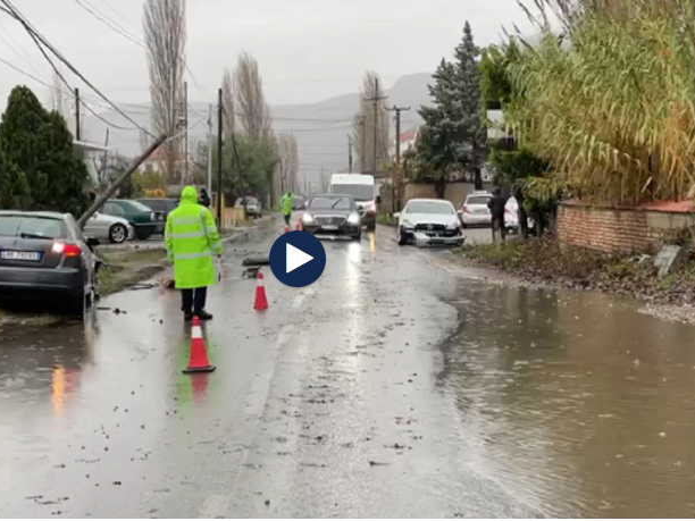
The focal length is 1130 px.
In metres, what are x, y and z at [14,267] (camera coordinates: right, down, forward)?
(-4.27, 0.09, 14.35)

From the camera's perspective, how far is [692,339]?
12.3 meters

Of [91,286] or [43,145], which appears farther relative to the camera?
[43,145]

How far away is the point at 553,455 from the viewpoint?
704cm

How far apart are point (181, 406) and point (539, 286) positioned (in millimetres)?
12194

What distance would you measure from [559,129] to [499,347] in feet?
36.0

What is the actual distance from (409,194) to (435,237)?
34523mm

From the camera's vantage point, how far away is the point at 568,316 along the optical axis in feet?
49.1

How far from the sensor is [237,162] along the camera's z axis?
77270mm

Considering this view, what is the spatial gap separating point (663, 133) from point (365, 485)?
49.0ft

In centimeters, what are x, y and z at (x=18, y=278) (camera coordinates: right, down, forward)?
(-420, 23, 1432)

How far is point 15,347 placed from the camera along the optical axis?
11.9 m

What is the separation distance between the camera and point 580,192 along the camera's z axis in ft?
82.2

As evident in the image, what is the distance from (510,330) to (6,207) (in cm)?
1384

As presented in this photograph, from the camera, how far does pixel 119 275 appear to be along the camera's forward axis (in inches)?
903

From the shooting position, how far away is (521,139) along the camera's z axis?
85.1 feet

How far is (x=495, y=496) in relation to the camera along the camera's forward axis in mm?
6081

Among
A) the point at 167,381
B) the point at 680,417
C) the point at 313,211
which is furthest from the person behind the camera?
the point at 313,211

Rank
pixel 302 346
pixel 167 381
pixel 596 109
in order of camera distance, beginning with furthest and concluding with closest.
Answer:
1. pixel 596 109
2. pixel 302 346
3. pixel 167 381

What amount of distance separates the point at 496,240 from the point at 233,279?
49.3 ft

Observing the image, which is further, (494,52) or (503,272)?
(494,52)

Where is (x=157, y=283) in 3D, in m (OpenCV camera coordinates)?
(-3.57, 0.43, 21.14)

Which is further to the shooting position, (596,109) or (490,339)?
(596,109)
